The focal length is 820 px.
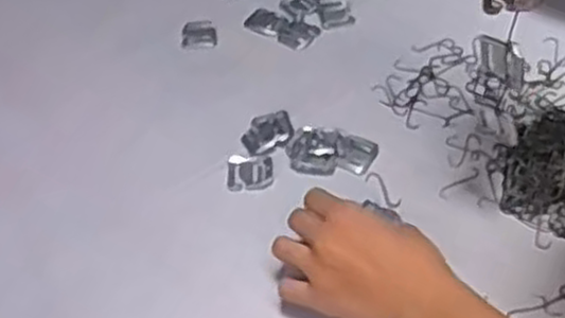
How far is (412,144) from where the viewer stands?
2.140 feet

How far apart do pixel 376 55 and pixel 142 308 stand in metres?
0.301

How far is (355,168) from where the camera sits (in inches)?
25.16

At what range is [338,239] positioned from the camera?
0.509 meters

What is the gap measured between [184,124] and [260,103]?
0.064 meters

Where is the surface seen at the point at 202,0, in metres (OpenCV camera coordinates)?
(-0.074, -0.149, 0.785)

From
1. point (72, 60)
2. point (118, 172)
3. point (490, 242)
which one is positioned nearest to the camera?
point (490, 242)

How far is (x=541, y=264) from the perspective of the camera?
57.0 centimetres

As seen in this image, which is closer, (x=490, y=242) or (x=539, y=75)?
(x=490, y=242)

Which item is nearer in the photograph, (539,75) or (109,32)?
(539,75)

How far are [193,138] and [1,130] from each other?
0.151 m

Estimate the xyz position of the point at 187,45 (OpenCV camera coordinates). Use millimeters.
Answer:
(-84, -102, 746)

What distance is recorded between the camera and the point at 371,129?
0.665 meters

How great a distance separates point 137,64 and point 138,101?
43mm

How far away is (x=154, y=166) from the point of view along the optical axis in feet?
2.131

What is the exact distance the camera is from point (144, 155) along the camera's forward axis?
65.8 cm

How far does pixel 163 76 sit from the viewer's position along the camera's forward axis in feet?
2.353

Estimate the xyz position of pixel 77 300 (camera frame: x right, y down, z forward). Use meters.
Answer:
(-0.136, 0.095, 0.575)

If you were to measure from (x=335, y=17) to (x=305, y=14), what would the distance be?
28 mm

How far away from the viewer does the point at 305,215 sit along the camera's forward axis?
0.550 m

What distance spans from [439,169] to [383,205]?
0.057 meters

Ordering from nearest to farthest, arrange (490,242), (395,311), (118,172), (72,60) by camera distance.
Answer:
(395,311) → (490,242) → (118,172) → (72,60)

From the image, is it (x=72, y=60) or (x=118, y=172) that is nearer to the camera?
(x=118, y=172)
